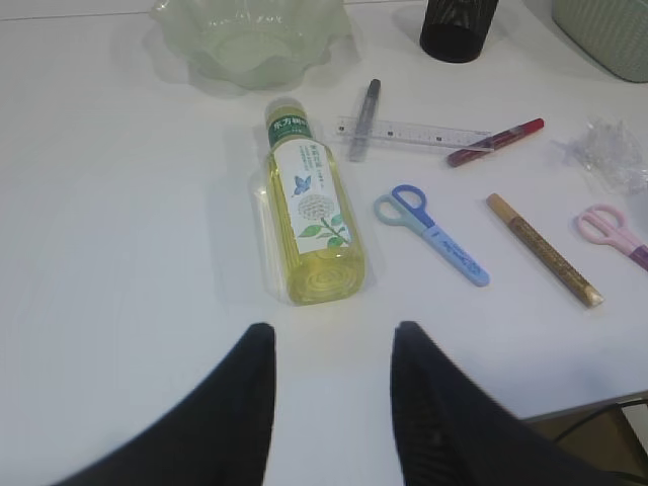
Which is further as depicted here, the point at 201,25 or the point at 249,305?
the point at 201,25

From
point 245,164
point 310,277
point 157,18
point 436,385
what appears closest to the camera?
point 436,385

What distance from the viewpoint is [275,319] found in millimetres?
387

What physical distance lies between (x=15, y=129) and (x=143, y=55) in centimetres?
16.6

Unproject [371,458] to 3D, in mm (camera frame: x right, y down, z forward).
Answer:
(31, 152, 330)

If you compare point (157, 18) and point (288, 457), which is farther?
point (157, 18)

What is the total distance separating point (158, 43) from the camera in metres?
0.603

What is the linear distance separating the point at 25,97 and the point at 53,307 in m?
0.267

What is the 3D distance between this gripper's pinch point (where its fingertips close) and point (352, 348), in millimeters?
264

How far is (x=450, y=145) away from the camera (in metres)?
0.518

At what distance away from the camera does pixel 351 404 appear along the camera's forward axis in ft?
1.151

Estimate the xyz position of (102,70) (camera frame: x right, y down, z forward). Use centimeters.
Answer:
(-24.8, -17.5, 56.4)

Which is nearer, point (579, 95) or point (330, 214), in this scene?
point (330, 214)

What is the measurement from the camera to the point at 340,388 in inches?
14.05

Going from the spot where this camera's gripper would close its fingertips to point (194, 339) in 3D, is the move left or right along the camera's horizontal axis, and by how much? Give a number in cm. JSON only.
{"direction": "left", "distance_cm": 9.9}

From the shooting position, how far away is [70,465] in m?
0.316

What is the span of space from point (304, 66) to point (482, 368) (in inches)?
14.53

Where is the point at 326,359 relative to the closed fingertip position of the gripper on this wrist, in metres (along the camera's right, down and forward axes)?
(0.000, 0.067, 0.249)

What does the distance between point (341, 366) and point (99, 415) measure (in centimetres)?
16.7

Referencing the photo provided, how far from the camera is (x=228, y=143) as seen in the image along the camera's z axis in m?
0.505

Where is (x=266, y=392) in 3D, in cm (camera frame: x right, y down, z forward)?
(-1.2, 3.5, 10.6)

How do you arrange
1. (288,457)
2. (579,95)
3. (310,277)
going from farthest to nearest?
(579,95)
(310,277)
(288,457)

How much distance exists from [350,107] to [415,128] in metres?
0.076

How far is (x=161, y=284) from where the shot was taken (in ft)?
1.311

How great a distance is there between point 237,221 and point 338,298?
0.118 metres

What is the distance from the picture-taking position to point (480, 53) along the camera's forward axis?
0.632 m

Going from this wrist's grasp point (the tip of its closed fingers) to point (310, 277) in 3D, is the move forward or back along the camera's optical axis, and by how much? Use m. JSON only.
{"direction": "forward", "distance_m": 0.245}
